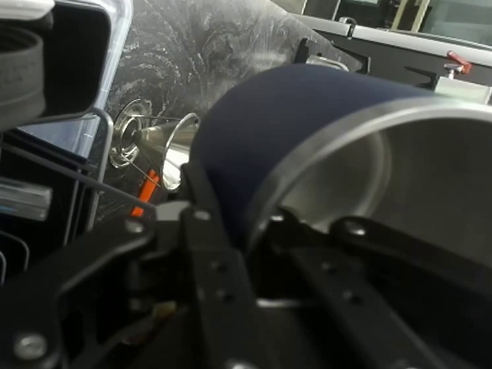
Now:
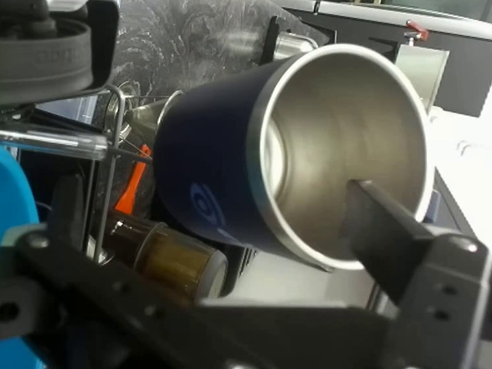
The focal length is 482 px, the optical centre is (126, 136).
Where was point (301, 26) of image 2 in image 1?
[332, 50]
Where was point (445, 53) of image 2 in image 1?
[489, 89]
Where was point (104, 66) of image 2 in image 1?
[88, 86]
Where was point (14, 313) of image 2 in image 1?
on the gripper
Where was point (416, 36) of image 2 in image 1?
[458, 68]
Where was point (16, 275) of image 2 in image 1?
on the gripper
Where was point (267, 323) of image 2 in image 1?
on the gripper
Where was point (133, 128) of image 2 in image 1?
[140, 150]
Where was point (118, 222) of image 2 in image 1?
hidden
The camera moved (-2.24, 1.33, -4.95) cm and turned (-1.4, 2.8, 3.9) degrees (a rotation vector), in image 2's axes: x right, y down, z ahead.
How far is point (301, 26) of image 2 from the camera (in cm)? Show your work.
Match in image 1: (332, 50)
Lens distortion: small
With the camera's turn undone = (332, 50) rotated by (1.4, -2.8, -3.9) degrees = (299, 27)
Parallax in x = 299 - 301 = -2 px, too small to triangulate
Depth ≈ 162.0 cm
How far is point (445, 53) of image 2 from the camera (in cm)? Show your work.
Match in image 1: (489, 89)
Lens distortion: small
With the camera's turn undone = (489, 89) rotated by (1.4, -2.8, -3.9) degrees = (450, 56)
Parallax in x = 450 - 445 = 5 px, too small to triangulate
Depth ≈ 125.8 cm
